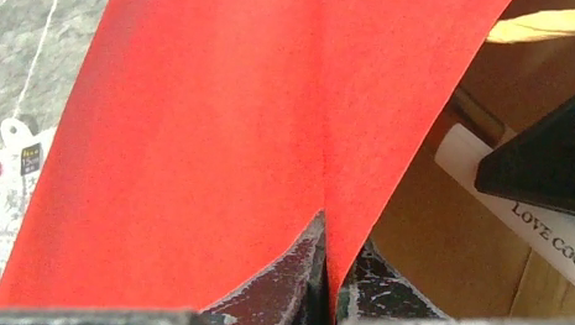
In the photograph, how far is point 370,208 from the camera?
0.398 feet

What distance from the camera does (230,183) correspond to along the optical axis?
181 millimetres

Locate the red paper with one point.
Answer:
[235, 80]

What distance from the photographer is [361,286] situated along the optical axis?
9.1 centimetres

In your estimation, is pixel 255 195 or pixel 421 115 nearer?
pixel 421 115

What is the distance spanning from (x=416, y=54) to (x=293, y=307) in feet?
0.252

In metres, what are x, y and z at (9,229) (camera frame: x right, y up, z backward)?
(-0.213, -0.052, -0.445)

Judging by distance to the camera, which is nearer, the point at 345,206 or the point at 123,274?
the point at 345,206

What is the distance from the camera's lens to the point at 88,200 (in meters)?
0.244

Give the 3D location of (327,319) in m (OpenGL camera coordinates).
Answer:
(0.007, -0.027, -0.092)

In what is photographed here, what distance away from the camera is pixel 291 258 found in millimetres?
106

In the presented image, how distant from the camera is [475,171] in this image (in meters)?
0.224

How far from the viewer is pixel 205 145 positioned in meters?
0.193

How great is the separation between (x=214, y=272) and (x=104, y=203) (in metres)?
0.080

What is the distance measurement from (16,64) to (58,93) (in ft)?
0.191

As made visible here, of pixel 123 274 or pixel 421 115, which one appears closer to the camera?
pixel 421 115

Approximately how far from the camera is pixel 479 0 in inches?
4.93

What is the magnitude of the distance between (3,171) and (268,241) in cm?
37.1
